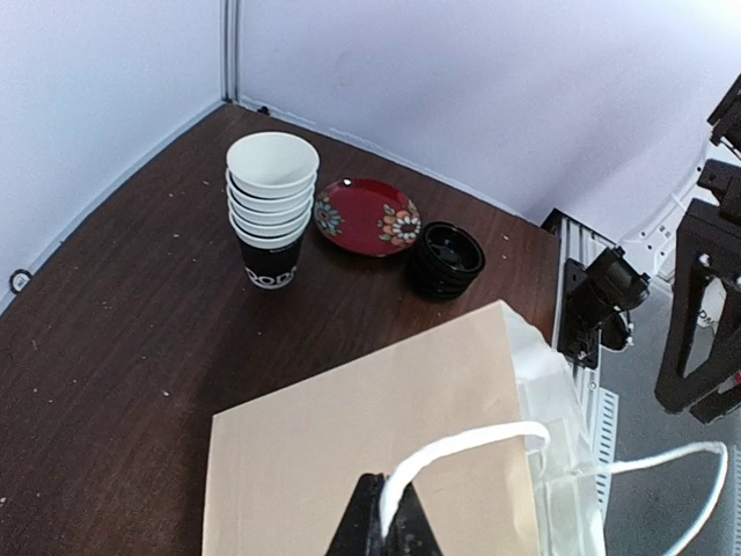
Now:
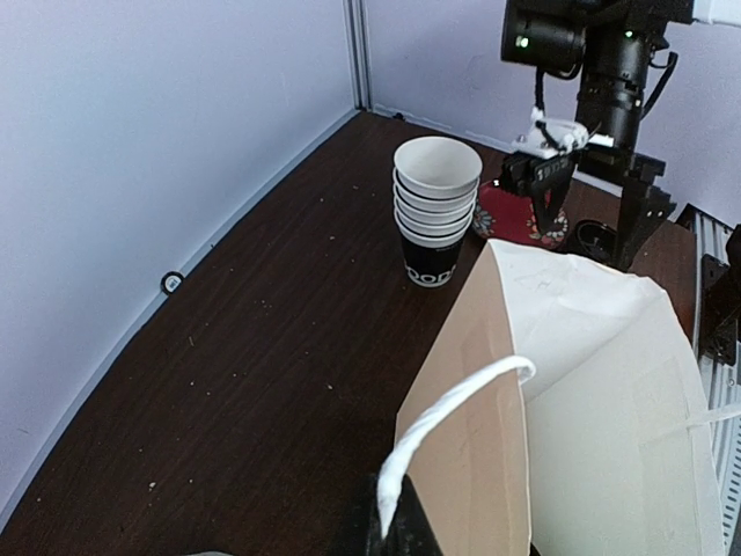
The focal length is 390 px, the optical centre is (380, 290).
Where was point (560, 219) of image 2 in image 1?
[414, 220]
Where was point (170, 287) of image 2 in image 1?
[18, 286]
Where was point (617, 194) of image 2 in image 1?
[478, 196]
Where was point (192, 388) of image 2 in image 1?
[36, 395]
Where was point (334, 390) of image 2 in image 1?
[170, 397]
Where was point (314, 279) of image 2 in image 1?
[155, 279]
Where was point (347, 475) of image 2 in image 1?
[186, 486]
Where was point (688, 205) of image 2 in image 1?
[554, 210]
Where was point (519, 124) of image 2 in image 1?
[380, 122]
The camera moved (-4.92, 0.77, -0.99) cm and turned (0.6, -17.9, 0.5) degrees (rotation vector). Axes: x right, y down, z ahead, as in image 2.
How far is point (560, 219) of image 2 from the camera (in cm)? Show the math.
In image 1: (414, 220)
Lens distortion: too large to triangulate
Depth ~ 54.1 cm
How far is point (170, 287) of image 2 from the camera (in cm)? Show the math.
In image 1: (18, 286)
Lens distortion: too large to triangulate
Depth ~ 53.9 cm
